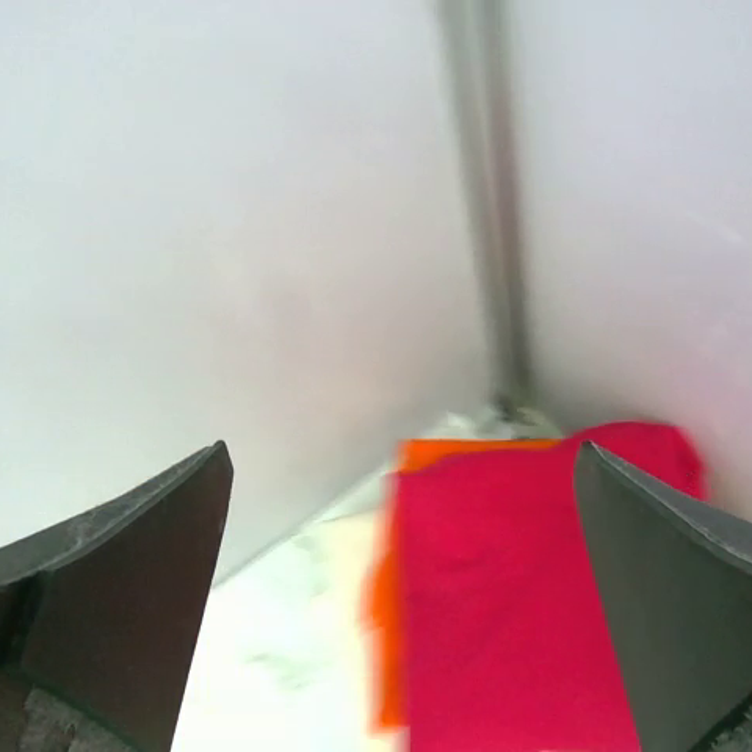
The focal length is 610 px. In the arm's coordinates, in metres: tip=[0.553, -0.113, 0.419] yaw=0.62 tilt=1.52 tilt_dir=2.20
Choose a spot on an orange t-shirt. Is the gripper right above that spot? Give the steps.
Orange t-shirt: at (419, 453)
Where the gripper would land: (501, 688)
Error right in the image ≈ -0.052 m
Error up in the image ≈ 0.181 m
Image right, in the arm's axes = (cos(yaw), sin(yaw)) = (cos(0.62), sin(0.62)) = (0.814, 0.581)
Image up, in the arm's axes = (-sin(yaw), cos(yaw)) = (-0.581, 0.814)
Move = error right · image right + error up · image up = -0.052 · (0.814, 0.581) + 0.181 · (-0.581, 0.814) = (-0.147, 0.117) m
Goal = tip + move = (0.553, -0.113) + (-0.147, 0.117) = (0.406, 0.004) m
Distance to move = √((-0.147)² + 0.117²) = 0.188 m
Lined up (within 0.02 m)? 0.188 ≥ 0.02, so no
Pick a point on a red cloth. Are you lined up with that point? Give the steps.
Red cloth: at (509, 658)
Where the gripper would land: (501, 688)
Error right in the image ≈ 0.006 m
Error up in the image ≈ 0.015 m
Image right, in the arm's axes = (cos(yaw), sin(yaw)) = (cos(0.62), sin(0.62)) = (0.814, 0.581)
Image up, in the arm's axes = (-sin(yaw), cos(yaw)) = (-0.581, 0.814)
Move = error right · image right + error up · image up = 0.006 · (0.814, 0.581) + 0.015 · (-0.581, 0.814) = (-0.004, 0.016) m
Goal = tip + move = (0.553, -0.113) + (-0.004, 0.016) = (0.549, -0.097) m
Distance to move = √((-0.004)² + 0.016²) = 0.016 m
Lined up (within 0.02 m)? 0.016 < 0.02, so yes
